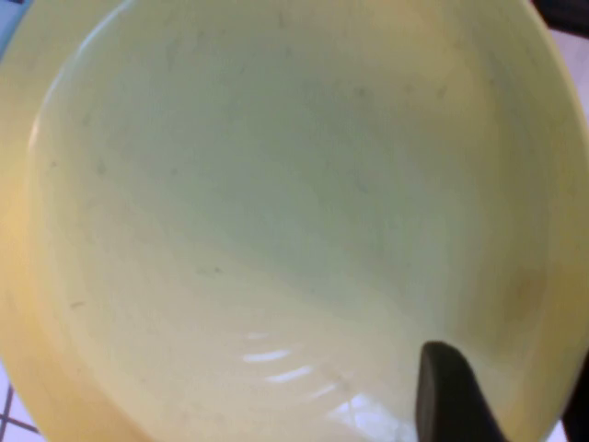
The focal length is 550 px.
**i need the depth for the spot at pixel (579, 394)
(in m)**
0.110 m

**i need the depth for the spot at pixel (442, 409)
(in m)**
0.086 m

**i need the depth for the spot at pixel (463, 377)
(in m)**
0.096 m

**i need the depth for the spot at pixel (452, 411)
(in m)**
0.085 m

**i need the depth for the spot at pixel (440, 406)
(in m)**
0.087 m

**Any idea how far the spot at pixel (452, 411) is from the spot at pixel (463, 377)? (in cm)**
1.2 cm

